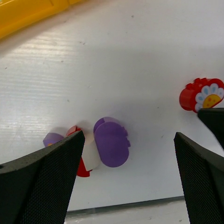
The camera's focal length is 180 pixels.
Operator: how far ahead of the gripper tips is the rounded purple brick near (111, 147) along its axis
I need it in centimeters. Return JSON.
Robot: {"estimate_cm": 3}
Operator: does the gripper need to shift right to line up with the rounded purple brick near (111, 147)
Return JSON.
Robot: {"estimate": false}
